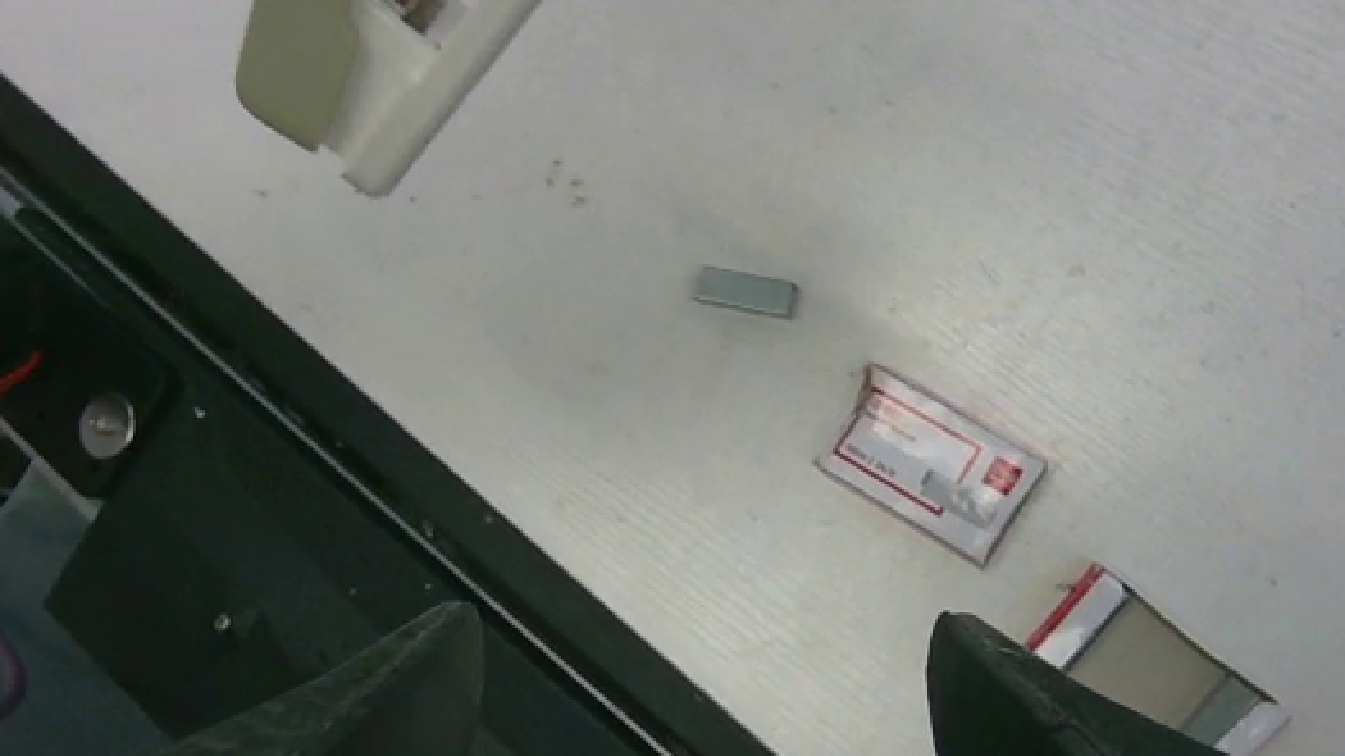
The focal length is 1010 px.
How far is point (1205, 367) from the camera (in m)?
0.321
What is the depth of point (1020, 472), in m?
0.324
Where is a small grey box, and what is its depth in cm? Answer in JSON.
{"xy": [759, 295], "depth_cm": 36.3}
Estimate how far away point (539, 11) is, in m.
0.401
